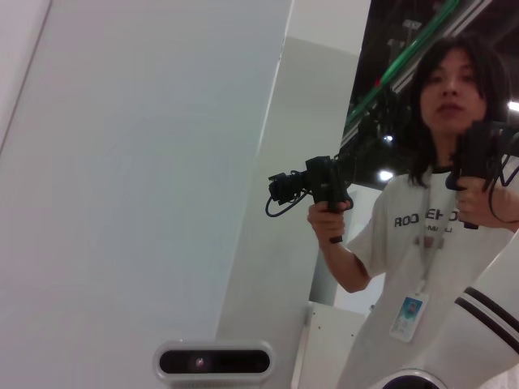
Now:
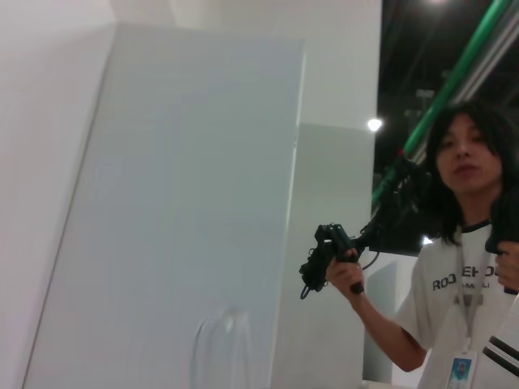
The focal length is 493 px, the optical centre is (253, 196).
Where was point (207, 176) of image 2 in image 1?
[178, 81]
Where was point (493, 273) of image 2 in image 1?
[457, 218]
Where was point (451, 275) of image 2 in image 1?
[414, 215]
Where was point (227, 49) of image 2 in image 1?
out of view
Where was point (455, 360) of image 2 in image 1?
[406, 299]
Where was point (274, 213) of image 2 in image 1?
[247, 132]
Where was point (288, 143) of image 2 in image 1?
[272, 56]
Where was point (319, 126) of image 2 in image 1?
[303, 43]
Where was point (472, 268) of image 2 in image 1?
[436, 211]
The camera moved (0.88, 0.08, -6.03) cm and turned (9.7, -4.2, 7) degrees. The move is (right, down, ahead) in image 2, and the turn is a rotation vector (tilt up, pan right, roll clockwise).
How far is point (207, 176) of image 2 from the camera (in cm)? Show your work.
Same point in image 1: (178, 81)
Lens distortion: small
With the camera's turn undone = (178, 81) rotated by (-9.7, 4.2, -7) degrees = (208, 174)
Parallax in y = 174 - 176 = -2 px, too small to triangulate
Estimated depth ~ 91.1 cm
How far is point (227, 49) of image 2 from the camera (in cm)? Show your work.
Same point in image 1: out of view, so can't triangulate
Estimated depth ~ 100.9 cm
